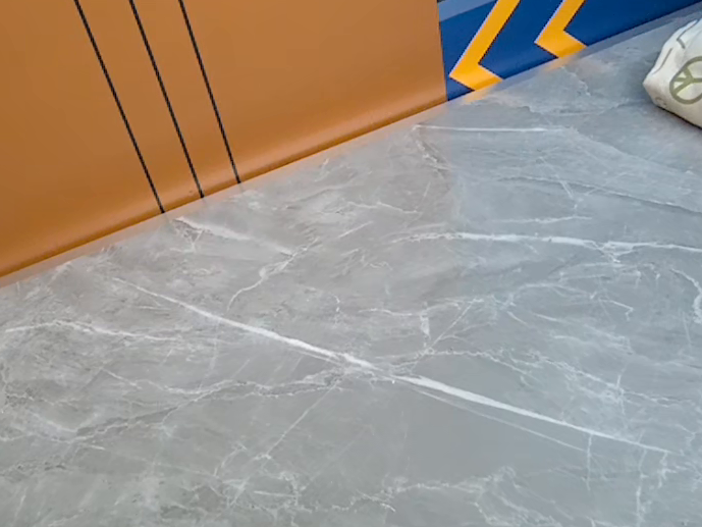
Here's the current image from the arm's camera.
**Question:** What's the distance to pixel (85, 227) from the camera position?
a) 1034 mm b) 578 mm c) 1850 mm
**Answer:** b

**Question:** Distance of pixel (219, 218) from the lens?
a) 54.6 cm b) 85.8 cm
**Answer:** a

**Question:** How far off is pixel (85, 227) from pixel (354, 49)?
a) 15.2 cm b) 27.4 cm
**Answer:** b

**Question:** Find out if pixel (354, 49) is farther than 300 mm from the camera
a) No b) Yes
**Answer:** b

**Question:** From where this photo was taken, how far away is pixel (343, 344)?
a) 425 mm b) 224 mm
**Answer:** a

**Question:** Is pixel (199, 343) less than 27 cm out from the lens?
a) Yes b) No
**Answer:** b

